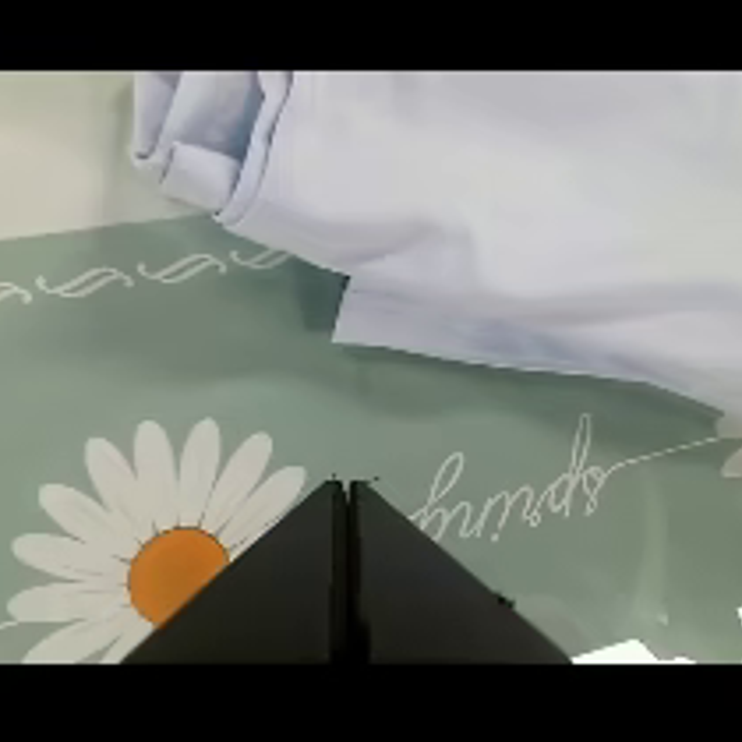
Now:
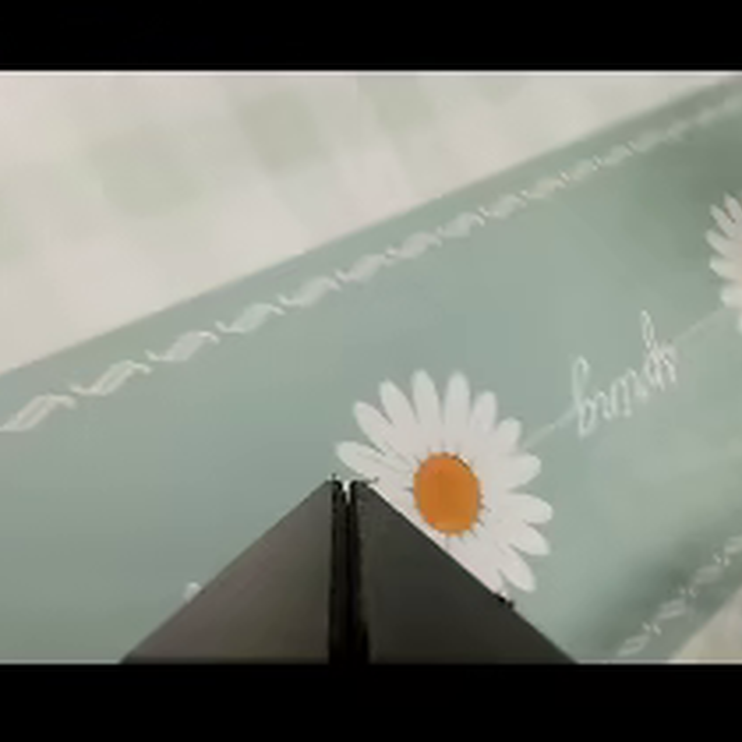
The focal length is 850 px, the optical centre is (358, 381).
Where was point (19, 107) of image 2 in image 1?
out of view
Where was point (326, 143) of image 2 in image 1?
out of view
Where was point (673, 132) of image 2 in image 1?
out of view
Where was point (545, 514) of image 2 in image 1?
out of view
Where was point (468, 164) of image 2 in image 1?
out of view
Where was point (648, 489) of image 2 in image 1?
out of view
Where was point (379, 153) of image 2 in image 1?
out of view
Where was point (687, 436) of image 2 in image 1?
out of view
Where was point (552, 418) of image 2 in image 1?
out of view
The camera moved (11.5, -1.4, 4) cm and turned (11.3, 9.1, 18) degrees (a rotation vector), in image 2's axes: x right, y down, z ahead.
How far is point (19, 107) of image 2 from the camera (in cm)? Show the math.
Match in image 1: out of view, so can't triangulate
Estimated depth ≈ 35.1 cm
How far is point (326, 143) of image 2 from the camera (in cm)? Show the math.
Match in image 1: out of view, so can't triangulate
Estimated depth ≈ 41.7 cm
